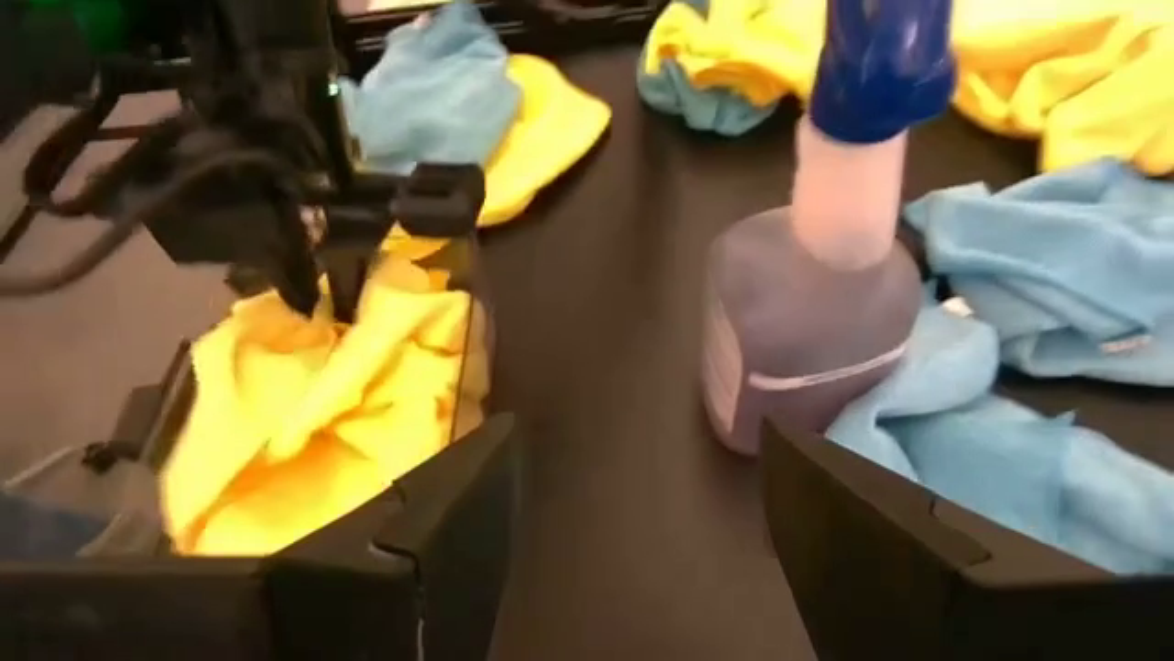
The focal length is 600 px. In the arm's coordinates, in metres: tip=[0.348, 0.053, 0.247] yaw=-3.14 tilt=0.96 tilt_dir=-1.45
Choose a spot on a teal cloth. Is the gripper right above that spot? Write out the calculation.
Teal cloth: at (1030, 469)
Spot straight below the gripper: (688, 633)
Offset right in the image ≈ 0.169 m
Offset up in the image ≈ 0.061 m
Image right, in the arm's axes = (cos(yaw), sin(yaw)) = (cos(-3.14), sin(-3.14)) = (-1.000, -0.002)
Image up, in the arm's axes = (-sin(yaw), cos(yaw)) = (0.002, -1.000)
Move = offset right × image right + offset up × image up = 0.169 × (-1.000, -0.002) + 0.061 × (0.002, -1.000) = (-0.169, -0.061) m
Target = tip + move = (0.348, 0.053) + (-0.169, -0.061) = (0.179, -0.008) m
Length of the move = √((-0.169)² + (-0.061)²) = 0.180 m
Lined up (within 0.02 m)? 0.180 ≥ 0.02, so no
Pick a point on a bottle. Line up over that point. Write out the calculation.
Bottle: at (813, 281)
Spot straight below the gripper: (688, 633)
Offset right in the image ≈ 0.064 m
Offset up in the image ≈ 0.109 m
Image right, in the arm's axes = (cos(yaw), sin(yaw)) = (cos(-3.14), sin(-3.14)) = (-1.000, -0.002)
Image up, in the arm's axes = (-sin(yaw), cos(yaw)) = (0.002, -1.000)
Move = offset right × image right + offset up × image up = 0.064 × (-1.000, -0.002) + 0.109 × (0.002, -1.000) = (-0.064, -0.109) m
Target = tip + move = (0.348, 0.053) + (-0.064, -0.109) = (0.284, -0.056) m
Length of the move = √((-0.064)² + (-0.109)²) = 0.126 m
Lined up before the move (within 0.02 m)? 0.126 ≥ 0.02, so no
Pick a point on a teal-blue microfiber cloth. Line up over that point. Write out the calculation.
Teal-blue microfiber cloth: at (1050, 248)
Spot straight below the gripper: (688, 633)
Offset right in the image ≈ 0.232 m
Offset up in the image ≈ 0.195 m
Image right, in the arm's axes = (cos(yaw), sin(yaw)) = (cos(-3.14), sin(-3.14)) = (-1.000, -0.002)
Image up, in the arm's axes = (-sin(yaw), cos(yaw)) = (0.002, -1.000)
Move = offset right × image right + offset up × image up = 0.232 × (-1.000, -0.002) + 0.195 × (0.002, -1.000) = (-0.232, -0.195) m
Target = tip + move = (0.348, 0.053) + (-0.232, -0.195) = (0.116, -0.142) m
Length of the move = √((-0.232)² + (-0.195)²) = 0.303 m
Lined up before the move (within 0.02 m)? 0.303 ≥ 0.02, so no
